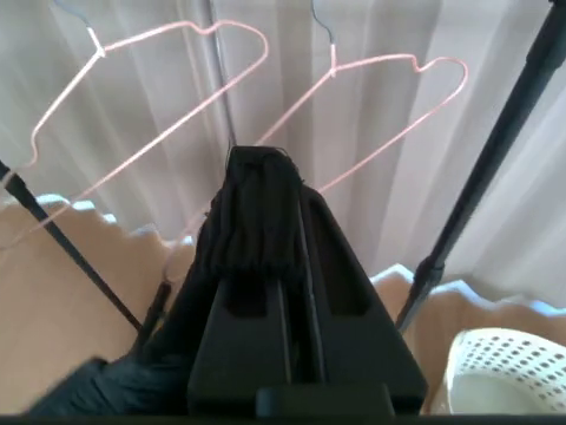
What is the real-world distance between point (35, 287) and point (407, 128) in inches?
58.42

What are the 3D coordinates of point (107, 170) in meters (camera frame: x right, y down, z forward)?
(-0.604, -0.145, 1.277)

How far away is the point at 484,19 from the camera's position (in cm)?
67.8

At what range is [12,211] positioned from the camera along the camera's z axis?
1.706m

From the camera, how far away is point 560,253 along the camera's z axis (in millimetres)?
1074

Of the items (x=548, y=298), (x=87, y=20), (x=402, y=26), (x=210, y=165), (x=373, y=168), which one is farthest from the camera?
(x=548, y=298)

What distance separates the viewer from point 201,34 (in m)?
0.727

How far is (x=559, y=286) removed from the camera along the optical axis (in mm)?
1228

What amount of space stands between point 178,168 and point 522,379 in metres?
1.149

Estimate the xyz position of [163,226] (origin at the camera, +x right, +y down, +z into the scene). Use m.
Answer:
(-0.462, 0.051, 1.445)

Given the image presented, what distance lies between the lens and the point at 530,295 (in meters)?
1.305

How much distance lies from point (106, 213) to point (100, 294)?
1.113 feet

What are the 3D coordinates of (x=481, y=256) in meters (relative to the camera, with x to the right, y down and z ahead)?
(0.607, 0.136, 1.226)

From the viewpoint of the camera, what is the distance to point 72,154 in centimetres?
122.5

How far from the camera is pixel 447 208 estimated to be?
107.5cm

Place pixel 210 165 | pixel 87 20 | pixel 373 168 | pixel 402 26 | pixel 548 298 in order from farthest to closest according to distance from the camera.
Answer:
pixel 548 298 → pixel 210 165 → pixel 373 168 → pixel 87 20 → pixel 402 26

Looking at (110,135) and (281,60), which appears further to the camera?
(110,135)

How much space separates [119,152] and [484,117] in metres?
0.963

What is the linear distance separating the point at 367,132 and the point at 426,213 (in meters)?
0.359

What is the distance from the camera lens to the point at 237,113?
2.862 feet

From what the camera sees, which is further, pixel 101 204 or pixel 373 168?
pixel 101 204

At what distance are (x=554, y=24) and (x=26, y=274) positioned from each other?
1.789 m

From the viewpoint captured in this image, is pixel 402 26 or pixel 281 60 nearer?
pixel 402 26
